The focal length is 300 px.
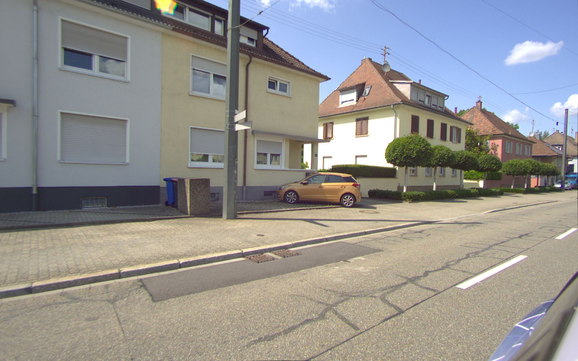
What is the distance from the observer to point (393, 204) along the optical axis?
15.4 m

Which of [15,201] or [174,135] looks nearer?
[15,201]

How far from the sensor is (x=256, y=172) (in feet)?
47.4

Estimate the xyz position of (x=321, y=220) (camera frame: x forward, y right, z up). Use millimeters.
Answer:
(9421, 1151, -1324)

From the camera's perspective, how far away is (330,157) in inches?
1099

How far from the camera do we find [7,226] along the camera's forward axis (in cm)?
687

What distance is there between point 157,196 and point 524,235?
12.0m

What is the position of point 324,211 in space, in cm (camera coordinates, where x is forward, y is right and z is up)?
(1157, 152, -127)

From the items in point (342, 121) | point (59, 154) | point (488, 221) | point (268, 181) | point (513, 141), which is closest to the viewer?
point (59, 154)

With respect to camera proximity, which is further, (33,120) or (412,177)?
(412,177)

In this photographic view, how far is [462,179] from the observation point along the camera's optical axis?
2918 cm

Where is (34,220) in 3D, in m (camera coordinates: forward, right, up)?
(7.61, -6.38, -1.06)

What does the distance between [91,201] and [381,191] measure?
590 inches

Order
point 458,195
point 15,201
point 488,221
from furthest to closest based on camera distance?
point 458,195
point 488,221
point 15,201

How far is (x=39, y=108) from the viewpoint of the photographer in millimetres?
9293

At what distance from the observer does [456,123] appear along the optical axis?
1106 inches

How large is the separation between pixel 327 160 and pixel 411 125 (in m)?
8.10

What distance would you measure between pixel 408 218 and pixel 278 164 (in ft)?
23.6

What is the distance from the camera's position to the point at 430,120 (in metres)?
24.8

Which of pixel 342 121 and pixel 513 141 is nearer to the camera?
pixel 342 121

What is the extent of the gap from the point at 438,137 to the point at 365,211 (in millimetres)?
18114

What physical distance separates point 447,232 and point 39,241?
9.78 m

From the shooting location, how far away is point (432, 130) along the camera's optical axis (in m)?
24.8
